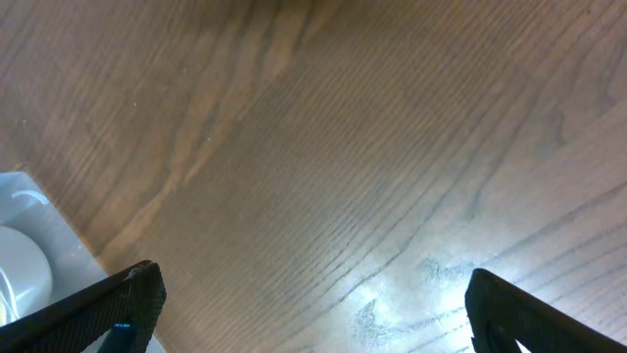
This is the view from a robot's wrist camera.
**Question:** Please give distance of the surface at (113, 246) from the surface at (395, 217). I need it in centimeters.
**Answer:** Approximately 26.9 centimeters

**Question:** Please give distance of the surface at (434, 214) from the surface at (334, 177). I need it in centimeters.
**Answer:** Approximately 8.1 centimeters

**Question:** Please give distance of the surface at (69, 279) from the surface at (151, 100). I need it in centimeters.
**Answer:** Approximately 21.0 centimeters

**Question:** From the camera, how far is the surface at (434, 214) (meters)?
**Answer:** Approximately 0.242 meters

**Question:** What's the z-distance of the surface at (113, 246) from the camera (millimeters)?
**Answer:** Approximately 309 millimeters

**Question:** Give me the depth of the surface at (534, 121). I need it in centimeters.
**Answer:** Approximately 21.8 centimeters

